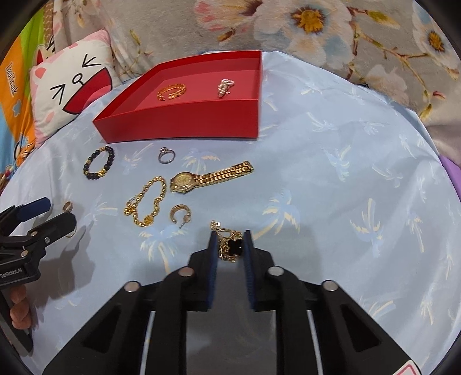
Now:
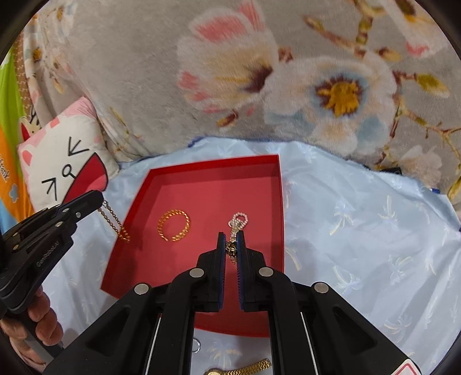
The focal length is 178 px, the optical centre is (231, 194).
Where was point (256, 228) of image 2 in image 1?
[240, 87]
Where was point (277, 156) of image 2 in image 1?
[260, 52]
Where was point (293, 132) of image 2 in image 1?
[275, 46]
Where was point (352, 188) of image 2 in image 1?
[321, 78]
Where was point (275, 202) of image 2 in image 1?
[257, 79]
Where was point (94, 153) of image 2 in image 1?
[105, 68]
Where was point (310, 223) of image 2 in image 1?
[285, 87]
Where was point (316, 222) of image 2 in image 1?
[289, 87]
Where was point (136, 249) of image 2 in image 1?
[132, 110]
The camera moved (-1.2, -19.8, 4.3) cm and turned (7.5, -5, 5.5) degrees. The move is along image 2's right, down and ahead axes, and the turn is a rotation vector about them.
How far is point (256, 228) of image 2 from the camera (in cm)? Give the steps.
Same point in image 1: (240, 87)
Lens distortion: too large to triangulate
Depth by eye: about 24.9 cm
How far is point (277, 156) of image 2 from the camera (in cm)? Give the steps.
Same point in image 1: (260, 52)
Lens distortion: too large to triangulate
Depth by eye: about 26.1 cm
